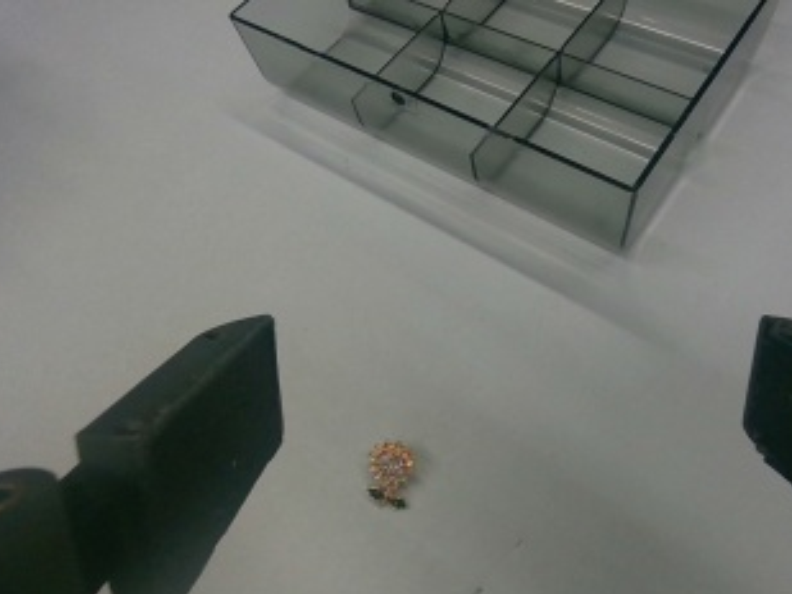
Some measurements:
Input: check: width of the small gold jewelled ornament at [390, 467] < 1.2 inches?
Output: Yes.
